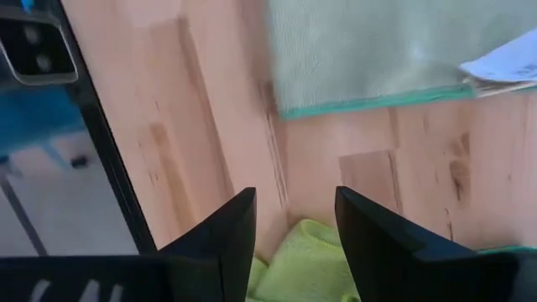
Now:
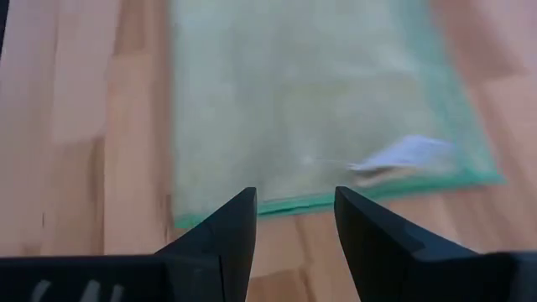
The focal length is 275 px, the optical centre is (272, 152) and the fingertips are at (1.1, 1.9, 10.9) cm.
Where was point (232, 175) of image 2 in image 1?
[334, 67]
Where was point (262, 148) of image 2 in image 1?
[367, 38]
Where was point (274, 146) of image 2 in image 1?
[381, 33]
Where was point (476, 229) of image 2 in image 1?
out of view
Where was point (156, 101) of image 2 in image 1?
out of view
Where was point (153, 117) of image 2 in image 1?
out of view
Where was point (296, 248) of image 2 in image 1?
[386, 136]
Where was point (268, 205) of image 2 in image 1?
[366, 102]
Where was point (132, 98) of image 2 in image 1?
out of view
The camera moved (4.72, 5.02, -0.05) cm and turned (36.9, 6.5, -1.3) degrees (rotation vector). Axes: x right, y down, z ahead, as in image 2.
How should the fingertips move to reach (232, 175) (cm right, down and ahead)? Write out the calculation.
In image 1: (334, 67)
Lens distortion: small
Without the rotation = (334, 67) rotated by (-36.9, -6.5, 1.3) degrees = (301, 252)
Disparity in y = 252 - 175 = 77 px
Pixels from centre = 252 - 152 = 100 px
Depth = (focal length * move down - pixels from centre * move ahead) / disparity = (275 * 5.02 - 100 * (-0.05)) / 77 = (1380.5 - (-5)) / 77 = 1385.5 / 77 = 18.0 cm
Right of the camera = (x - centre x) * depth / focal length = (232 - 272) * 18.0 / 275 = -2.6 cm
Down from the camera = (y - centre y) * depth / focal length = (175 - 152) * 18.0 / 275 = 1.5 cm
From the fingertips = (right, down, depth) - fingertips = (-2.6, 1.5, 18.0) - (1.1, 1.9, 10.9) = (-3.7, -0.4, 7.1) cm
Between the fingers? no
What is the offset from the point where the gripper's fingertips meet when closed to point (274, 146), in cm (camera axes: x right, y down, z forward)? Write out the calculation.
In image 1: (381, 33)
Lens distortion: small
Without the rotation = (381, 33) rotated by (-36.9, -6.5, 1.3) degrees = (341, 221)
Disparity in y = 221 - 146 = 75 px
Pixels from centre = 221 - 152 = 69 px
Depth = (focal length * move down - pixels from centre * move ahead) / disparity = (275 * 5.02 - 69 * (-0.05)) / 75 = (1380.5 - (-3.45)) / 75 = 1383.95 / 75 = 18.5 cm
Right of the camera = (x - centre x) * depth / focal length = (274 - 272) * 18.5 / 275 = 0.1 cm
Down from the camera = (y - centre y) * depth / focal length = (146 - 152) * 18.5 / 275 = -0.4 cm
From the fingertips = (right, down, depth) - fingertips = (0.1, -0.4, 18.5) - (1.1, 1.9, 10.9) = (-1.0, -2.3, 7.6) cm
Between the fingers? no
